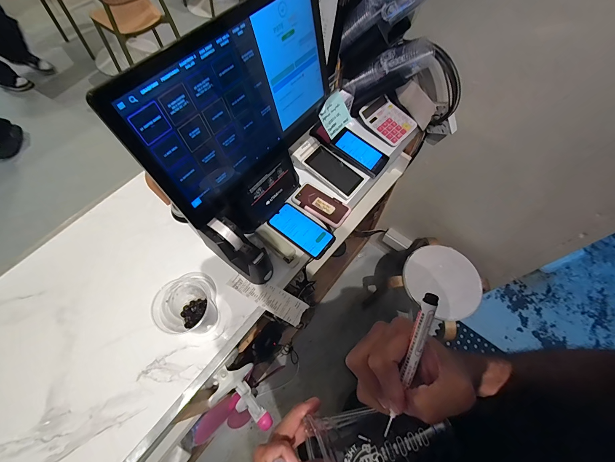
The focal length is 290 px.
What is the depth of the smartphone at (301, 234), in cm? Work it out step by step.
Opposite edges: (278, 211), (328, 249)
True size parallel to the image plane ≈ 15.0 cm
Size in pixels = √((328 − 278)² + (249 − 211)²) = 63 px
Depth = focal length × true size / size in pixels = 290 × 15.0 / 63 = 69.0 cm
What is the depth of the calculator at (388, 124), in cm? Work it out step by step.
Opposite edges: (367, 104), (406, 137)
True size parallel to the image plane ≈ 14.9 cm
Size in pixels = √((406 − 367)² + (137 − 104)²) = 51 px
Depth = focal length × true size / size in pixels = 290 × 14.9 / 51 = 84.7 cm
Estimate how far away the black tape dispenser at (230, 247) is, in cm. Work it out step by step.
Opposite edges: (203, 226), (271, 277)
True size parallel to the image plane ≈ 17.8 cm
Size in pixels = √((271 − 203)² + (277 − 226)²) = 85 px
Depth = focal length × true size / size in pixels = 290 × 17.8 / 85 = 60.7 cm
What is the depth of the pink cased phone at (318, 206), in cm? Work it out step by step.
Opposite edges: (298, 191), (344, 220)
True size parallel to the image plane ≈ 13.7 cm
Size in pixels = √((344 − 298)² + (220 − 191)²) = 54 px
Depth = focal length × true size / size in pixels = 290 × 13.7 / 54 = 73.6 cm
